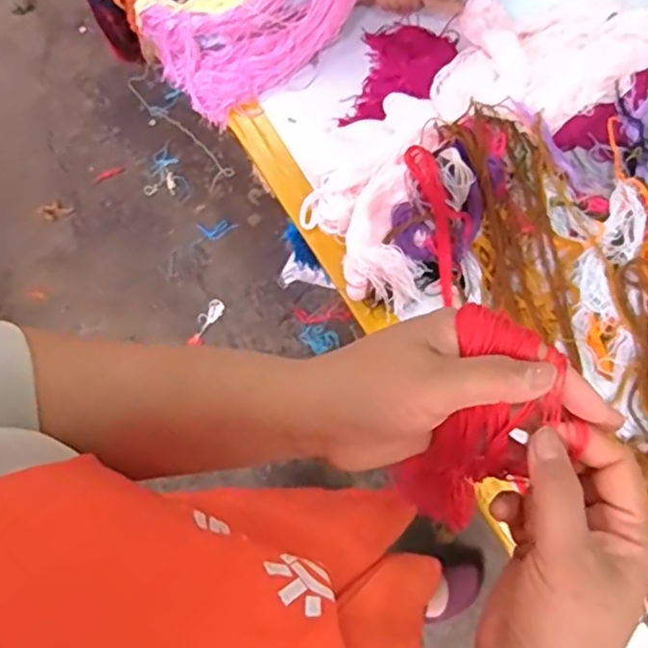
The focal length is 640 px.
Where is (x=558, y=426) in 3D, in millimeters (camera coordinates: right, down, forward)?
(114, 50, 301)

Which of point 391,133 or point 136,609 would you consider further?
point 391,133

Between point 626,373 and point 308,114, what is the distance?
483 millimetres

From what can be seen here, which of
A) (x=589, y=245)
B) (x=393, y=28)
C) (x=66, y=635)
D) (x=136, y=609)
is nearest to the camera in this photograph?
(x=66, y=635)

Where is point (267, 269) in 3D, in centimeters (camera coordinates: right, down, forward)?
(-12.1, -12.2, 144.5)

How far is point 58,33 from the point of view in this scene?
5.400ft

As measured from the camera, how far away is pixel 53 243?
1495 mm

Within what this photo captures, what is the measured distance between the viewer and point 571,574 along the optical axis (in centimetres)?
26.7

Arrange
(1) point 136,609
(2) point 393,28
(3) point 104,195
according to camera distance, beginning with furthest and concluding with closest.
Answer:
1. (3) point 104,195
2. (2) point 393,28
3. (1) point 136,609

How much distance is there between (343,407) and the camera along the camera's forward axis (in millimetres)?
295

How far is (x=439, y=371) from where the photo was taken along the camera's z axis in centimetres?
29.0

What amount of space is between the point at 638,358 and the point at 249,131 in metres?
0.53

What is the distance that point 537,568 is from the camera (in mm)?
278

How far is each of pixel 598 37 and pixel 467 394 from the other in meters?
0.65

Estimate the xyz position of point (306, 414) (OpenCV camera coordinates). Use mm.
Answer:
(-7, 42, 301)

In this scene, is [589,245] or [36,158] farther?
[36,158]

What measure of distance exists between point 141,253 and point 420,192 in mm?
933

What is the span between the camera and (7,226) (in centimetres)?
151.2

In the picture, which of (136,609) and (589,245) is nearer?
(136,609)

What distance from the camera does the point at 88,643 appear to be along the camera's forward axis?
0.21m

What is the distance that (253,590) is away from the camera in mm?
266

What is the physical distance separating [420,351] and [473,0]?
2.237ft

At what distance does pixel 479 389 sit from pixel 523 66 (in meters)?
0.58
